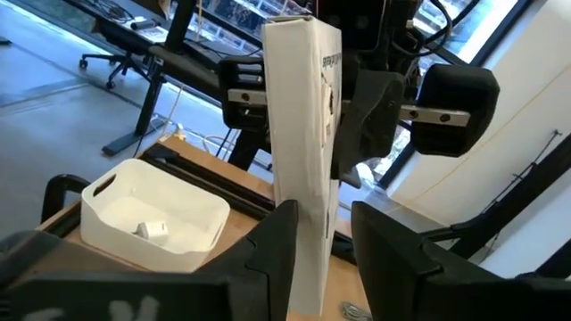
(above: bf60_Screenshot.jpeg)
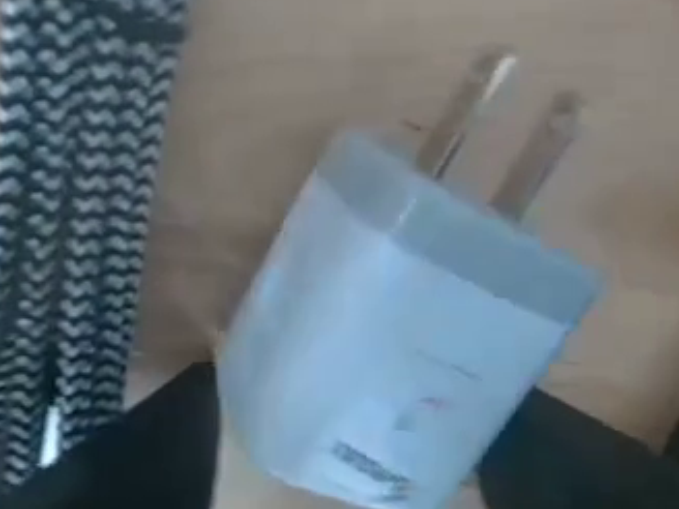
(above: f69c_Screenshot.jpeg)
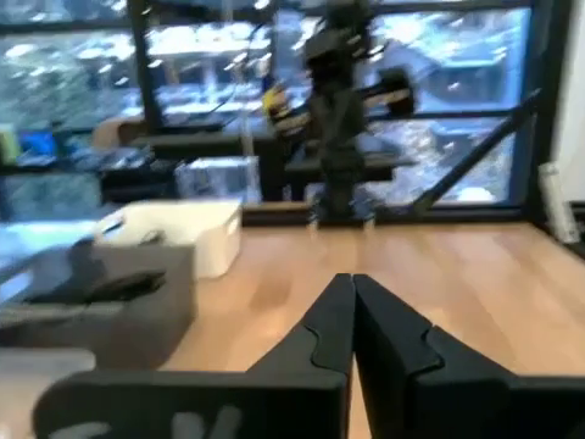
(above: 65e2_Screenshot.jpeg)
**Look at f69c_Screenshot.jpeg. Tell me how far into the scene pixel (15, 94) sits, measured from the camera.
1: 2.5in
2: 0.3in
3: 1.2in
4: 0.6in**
1

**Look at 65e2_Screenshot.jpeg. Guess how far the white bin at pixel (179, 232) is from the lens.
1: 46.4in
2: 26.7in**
2

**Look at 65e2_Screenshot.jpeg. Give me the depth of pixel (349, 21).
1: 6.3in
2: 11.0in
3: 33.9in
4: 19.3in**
4

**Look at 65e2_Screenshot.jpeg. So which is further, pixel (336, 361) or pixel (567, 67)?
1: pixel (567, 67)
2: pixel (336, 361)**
1

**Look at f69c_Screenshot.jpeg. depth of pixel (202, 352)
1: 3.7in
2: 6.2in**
1

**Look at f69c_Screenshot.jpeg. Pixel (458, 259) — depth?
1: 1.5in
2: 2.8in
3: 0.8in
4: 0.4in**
2

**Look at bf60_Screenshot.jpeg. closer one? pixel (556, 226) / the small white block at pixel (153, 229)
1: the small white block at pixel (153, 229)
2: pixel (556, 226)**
1

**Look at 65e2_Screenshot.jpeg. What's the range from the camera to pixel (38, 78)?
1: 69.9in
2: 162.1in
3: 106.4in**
3

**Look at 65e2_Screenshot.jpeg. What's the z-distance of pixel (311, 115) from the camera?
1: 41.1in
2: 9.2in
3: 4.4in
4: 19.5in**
4

